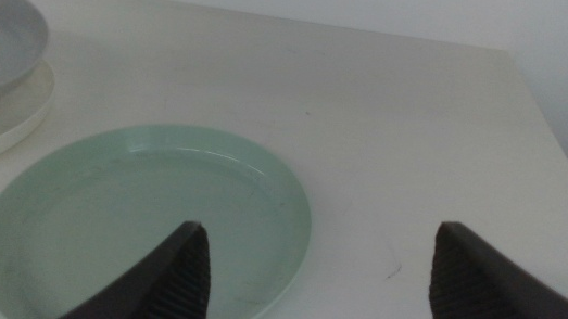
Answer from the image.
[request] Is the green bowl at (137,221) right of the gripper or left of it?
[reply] left
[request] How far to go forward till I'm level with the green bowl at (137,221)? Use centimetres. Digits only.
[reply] 17.3
